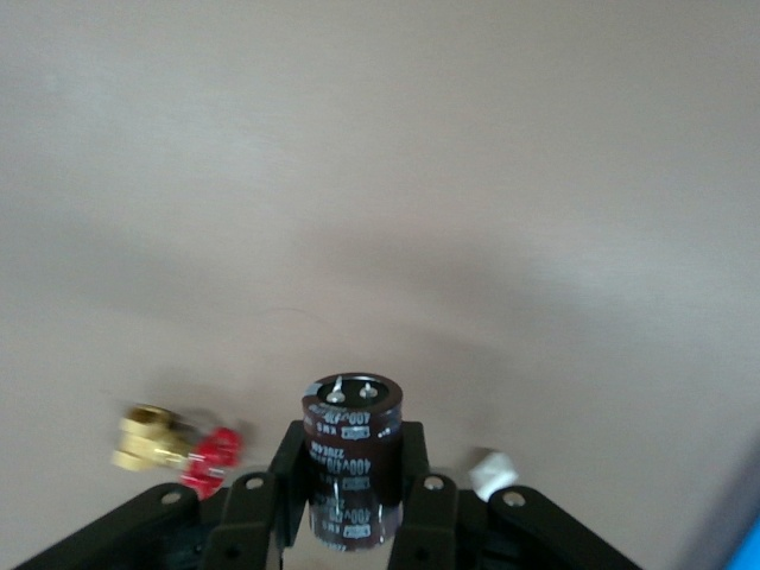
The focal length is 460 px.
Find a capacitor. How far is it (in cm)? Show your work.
Pixel: (350, 456)
Opposite edges: (311, 462), (400, 462)
Size in pixels = 400 - 311 = 89 px
Physical size ~ 2.6 cm
Depth = focal length * physical size / size in pixels = 460 * 2.6 / 89 = 13.4 cm
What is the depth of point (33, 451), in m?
0.312
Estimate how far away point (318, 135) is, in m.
0.286
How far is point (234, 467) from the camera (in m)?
0.320
